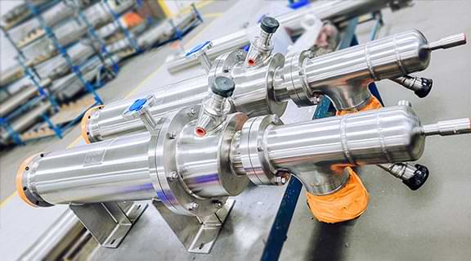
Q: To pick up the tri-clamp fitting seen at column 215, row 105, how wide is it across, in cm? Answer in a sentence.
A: The tri-clamp fitting seen at column 215, row 105 has a width of 5.6 cm.
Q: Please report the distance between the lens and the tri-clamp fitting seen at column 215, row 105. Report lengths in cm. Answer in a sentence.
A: The distance from the camera to the tri-clamp fitting seen at column 215, row 105 is 83.1 cm.
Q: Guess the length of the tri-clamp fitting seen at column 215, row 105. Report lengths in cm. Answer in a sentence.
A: In real life, the tri-clamp fitting seen at column 215, row 105 is about 12.7 cm long.
